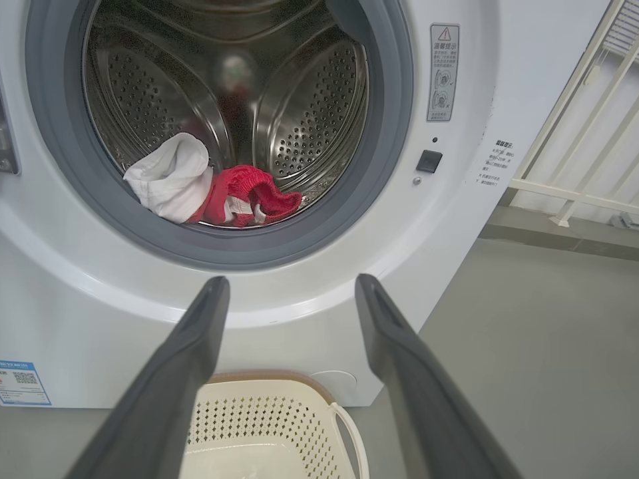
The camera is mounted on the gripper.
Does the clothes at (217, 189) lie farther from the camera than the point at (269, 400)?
No
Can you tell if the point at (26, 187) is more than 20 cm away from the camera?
Yes
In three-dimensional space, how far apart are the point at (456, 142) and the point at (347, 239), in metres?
About 0.150 m
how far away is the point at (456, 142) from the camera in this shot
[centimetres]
About 33.3 cm
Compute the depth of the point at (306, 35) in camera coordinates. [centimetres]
About 50.1 cm
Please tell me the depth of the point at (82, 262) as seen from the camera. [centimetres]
About 32.1 cm
